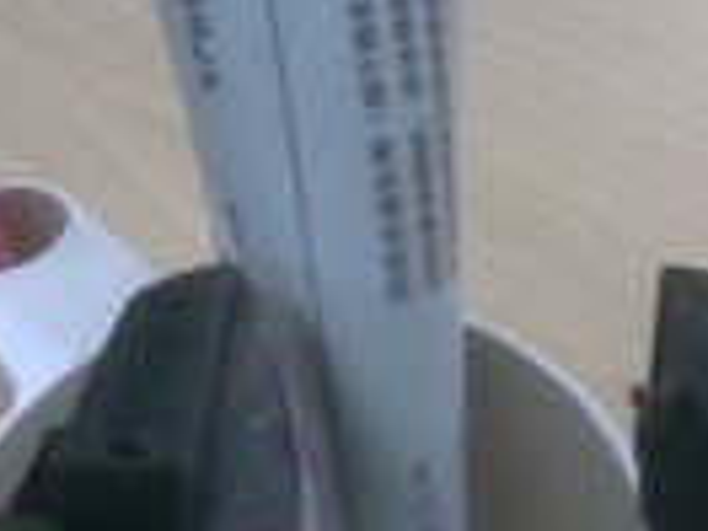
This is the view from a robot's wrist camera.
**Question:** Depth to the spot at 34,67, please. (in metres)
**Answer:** 0.389 metres

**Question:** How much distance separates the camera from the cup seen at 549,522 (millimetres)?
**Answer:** 140 millimetres

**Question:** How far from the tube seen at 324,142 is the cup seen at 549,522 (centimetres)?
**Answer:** 6.1 centimetres

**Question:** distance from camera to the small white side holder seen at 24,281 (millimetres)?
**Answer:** 151 millimetres

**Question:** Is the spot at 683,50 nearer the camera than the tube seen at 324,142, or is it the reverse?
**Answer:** the tube seen at 324,142

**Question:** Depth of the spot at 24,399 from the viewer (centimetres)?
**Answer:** 12.4 centimetres

